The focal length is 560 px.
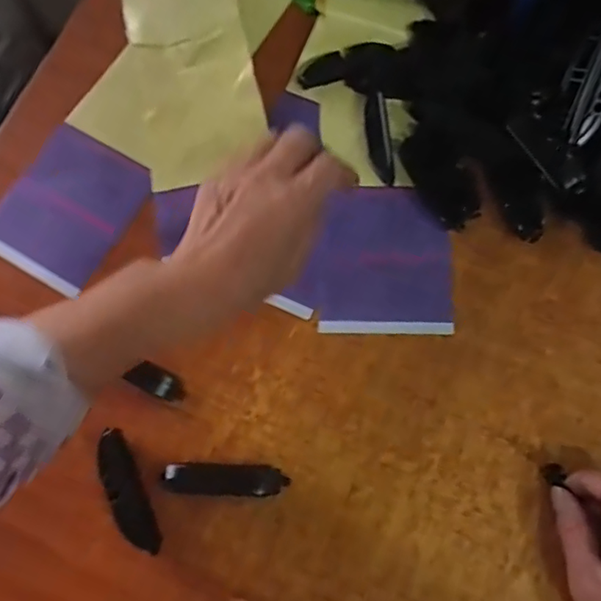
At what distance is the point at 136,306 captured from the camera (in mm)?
295

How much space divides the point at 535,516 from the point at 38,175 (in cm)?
42.8

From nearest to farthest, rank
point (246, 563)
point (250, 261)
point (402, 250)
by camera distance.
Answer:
point (250, 261) < point (246, 563) < point (402, 250)

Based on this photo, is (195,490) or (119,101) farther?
(119,101)

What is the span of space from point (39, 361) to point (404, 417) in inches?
9.15

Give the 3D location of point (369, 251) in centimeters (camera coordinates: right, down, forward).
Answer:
(5.1, -3.6, 41.2)

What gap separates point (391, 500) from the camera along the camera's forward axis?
0.363 meters

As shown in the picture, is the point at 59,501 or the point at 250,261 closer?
the point at 250,261

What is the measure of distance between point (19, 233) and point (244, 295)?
0.684ft

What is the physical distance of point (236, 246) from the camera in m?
0.316

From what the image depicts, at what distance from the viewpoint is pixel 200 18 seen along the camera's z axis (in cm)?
44.4

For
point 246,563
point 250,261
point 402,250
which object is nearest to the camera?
point 250,261

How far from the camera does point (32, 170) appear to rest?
16.76 inches

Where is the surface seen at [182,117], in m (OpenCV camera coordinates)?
(-0.093, -0.144, 0.436)

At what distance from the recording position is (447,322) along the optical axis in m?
0.393

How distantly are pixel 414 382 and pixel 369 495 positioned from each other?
81 mm

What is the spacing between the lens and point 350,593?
34.8cm

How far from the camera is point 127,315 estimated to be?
11.45 inches

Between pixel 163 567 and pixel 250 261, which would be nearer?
pixel 250 261

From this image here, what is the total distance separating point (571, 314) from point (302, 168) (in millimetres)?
220

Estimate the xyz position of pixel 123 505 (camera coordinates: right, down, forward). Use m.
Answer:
(-0.111, 0.128, 0.348)

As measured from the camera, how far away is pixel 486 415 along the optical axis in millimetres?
376

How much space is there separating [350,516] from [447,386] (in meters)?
0.108
